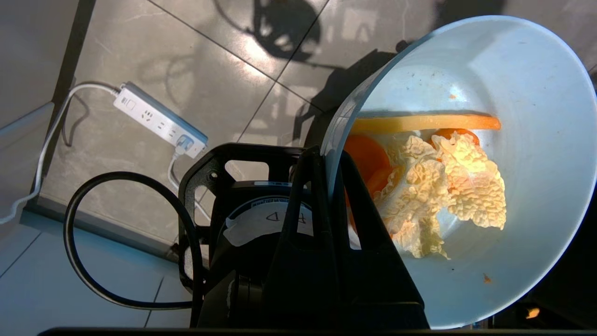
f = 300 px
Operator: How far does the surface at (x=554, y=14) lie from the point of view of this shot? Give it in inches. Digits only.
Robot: 25.0
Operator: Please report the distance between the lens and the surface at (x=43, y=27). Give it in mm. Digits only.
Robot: 441
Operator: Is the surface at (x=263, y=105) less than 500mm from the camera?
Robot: Nope
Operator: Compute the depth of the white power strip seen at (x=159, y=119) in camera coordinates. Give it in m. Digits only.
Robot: 0.673
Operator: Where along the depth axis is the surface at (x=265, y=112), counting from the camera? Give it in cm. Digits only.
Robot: 70.9
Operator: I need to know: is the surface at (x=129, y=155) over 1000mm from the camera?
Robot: Nope
